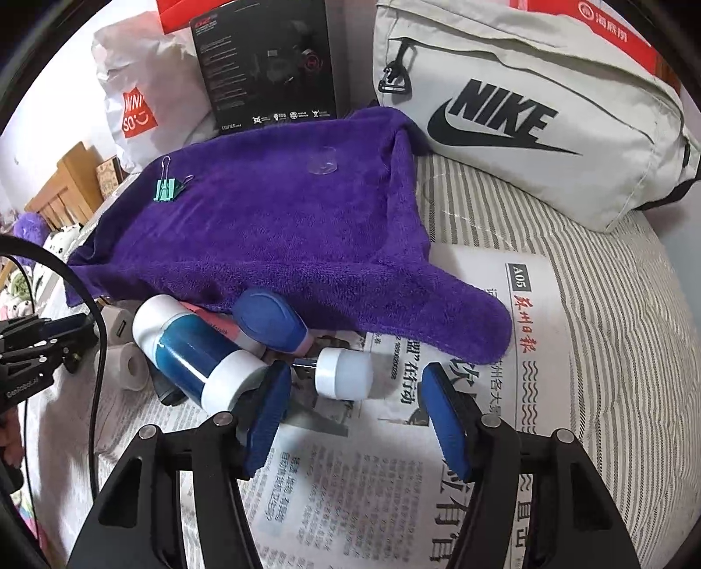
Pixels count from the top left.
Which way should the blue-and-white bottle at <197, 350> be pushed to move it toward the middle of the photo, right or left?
Right.

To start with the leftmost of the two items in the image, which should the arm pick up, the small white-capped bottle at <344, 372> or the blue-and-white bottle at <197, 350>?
The blue-and-white bottle.

